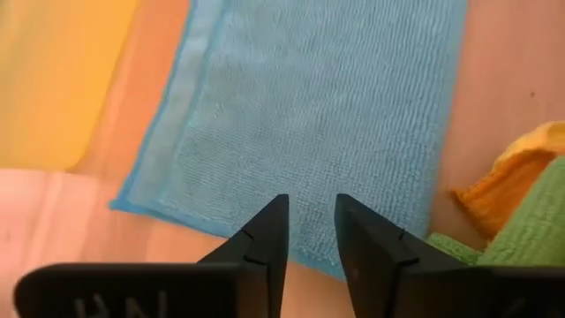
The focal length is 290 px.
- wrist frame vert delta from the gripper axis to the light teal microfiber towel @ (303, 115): Up by 27 mm
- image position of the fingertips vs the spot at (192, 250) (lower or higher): Higher
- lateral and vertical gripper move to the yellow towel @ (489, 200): Right by 73 mm, then up by 2 mm
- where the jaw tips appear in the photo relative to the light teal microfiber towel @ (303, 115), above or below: Below
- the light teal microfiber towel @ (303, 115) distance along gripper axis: 54 mm
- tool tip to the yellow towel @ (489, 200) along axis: 6 mm
